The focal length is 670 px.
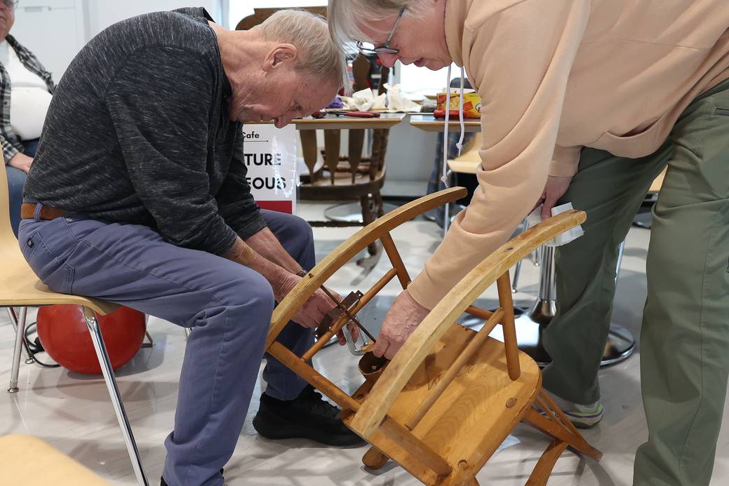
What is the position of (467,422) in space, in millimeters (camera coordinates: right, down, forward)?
(204, 358, 1337)

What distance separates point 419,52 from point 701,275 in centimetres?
67

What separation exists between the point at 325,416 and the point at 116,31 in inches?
41.3

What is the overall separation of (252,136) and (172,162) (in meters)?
1.39

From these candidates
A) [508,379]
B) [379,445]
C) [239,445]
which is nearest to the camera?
[379,445]

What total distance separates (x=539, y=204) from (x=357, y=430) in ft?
2.88

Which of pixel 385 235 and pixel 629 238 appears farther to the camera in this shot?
pixel 629 238

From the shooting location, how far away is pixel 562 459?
167cm

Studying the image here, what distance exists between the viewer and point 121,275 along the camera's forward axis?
1330mm

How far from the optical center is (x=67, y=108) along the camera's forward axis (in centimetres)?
136

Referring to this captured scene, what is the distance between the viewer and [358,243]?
1379 mm

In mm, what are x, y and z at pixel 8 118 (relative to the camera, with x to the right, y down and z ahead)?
(-1517, -532, 2751)

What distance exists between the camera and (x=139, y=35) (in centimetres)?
130

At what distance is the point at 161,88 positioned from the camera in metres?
1.28

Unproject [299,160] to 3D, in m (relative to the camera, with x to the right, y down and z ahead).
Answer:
(-0.31, -0.40, 3.18)

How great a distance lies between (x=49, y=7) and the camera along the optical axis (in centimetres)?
542

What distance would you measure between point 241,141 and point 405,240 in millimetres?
2134

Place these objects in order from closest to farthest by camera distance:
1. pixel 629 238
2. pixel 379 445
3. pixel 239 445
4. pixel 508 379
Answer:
pixel 379 445, pixel 508 379, pixel 239 445, pixel 629 238

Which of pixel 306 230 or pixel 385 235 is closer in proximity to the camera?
pixel 385 235

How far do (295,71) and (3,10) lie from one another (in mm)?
2065

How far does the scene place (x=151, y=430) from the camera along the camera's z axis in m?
1.78

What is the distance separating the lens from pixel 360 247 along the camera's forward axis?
4.68 ft

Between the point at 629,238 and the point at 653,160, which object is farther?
the point at 629,238
